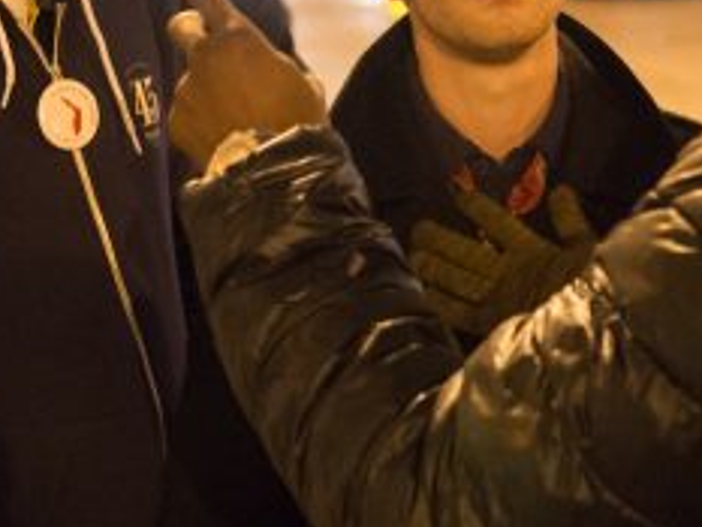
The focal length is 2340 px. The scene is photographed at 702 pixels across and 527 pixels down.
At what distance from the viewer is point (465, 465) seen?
1.67m

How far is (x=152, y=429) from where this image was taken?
2.63 meters

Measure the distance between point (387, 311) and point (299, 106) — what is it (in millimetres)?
238

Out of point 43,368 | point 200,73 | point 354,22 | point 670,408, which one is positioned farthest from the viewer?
point 354,22

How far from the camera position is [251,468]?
102 inches

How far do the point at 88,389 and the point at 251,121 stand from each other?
710 mm

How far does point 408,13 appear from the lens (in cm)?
293

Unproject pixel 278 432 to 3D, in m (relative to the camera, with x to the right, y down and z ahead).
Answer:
(-0.05, 0.13, 1.78)

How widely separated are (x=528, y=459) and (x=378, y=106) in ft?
3.93

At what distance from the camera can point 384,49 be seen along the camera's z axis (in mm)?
2859

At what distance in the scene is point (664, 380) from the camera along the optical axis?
1.59 meters

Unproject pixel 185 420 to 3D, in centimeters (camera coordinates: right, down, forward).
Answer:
(-19, 18, 265)

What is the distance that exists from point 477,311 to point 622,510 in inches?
33.5

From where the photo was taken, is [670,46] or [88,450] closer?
[88,450]

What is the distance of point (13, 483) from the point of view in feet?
8.31

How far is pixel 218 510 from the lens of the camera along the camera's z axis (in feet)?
8.50

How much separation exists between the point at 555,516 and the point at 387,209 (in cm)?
109

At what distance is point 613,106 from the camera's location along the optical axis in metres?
2.87

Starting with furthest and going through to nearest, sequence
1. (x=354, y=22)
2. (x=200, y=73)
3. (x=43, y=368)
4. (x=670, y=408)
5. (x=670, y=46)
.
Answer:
(x=354, y=22) → (x=670, y=46) → (x=43, y=368) → (x=200, y=73) → (x=670, y=408)

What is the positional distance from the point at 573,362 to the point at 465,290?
848mm

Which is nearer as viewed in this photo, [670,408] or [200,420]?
[670,408]

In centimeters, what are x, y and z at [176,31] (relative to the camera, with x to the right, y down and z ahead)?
(-15, -20, 205)

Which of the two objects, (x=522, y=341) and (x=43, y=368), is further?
(x=43, y=368)
